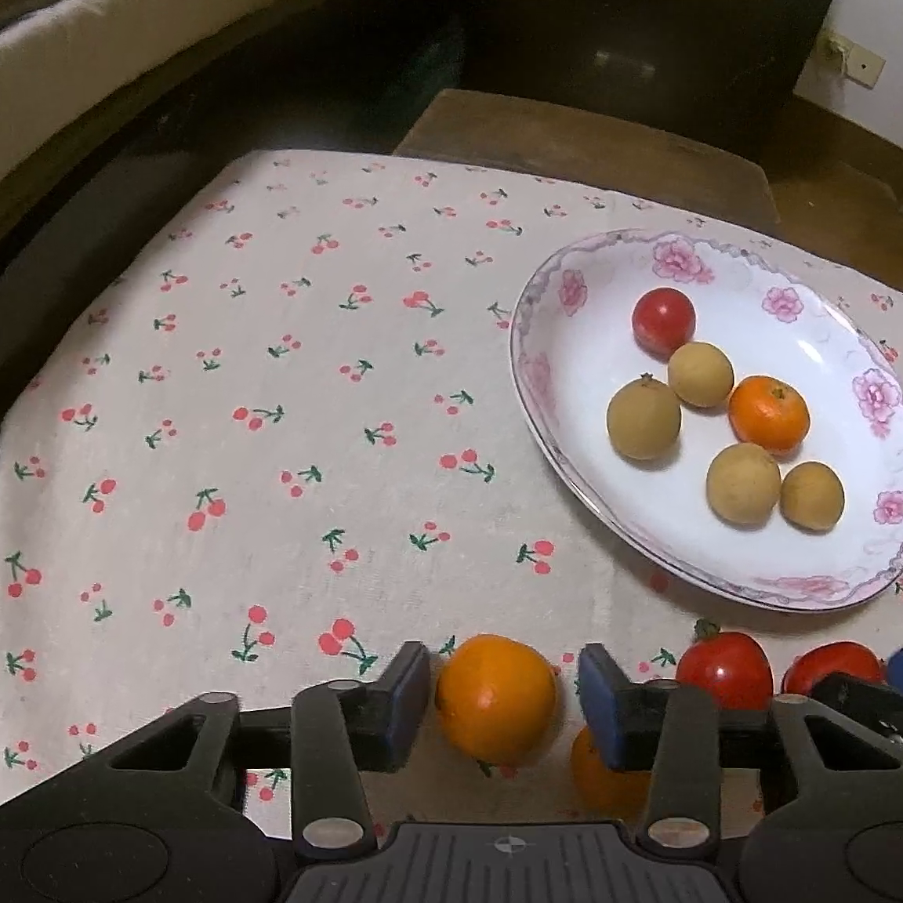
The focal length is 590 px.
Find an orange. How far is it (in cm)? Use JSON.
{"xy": [495, 687], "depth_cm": 14.9}
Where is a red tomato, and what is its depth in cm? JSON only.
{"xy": [665, 311], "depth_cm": 22.5}
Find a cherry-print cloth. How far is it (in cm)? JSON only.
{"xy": [273, 464], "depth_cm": 19.8}
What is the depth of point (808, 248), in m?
0.82
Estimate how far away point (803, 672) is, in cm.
17.6
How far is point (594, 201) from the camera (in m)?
0.30
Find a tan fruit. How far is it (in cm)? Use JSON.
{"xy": [744, 478], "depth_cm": 19.1}
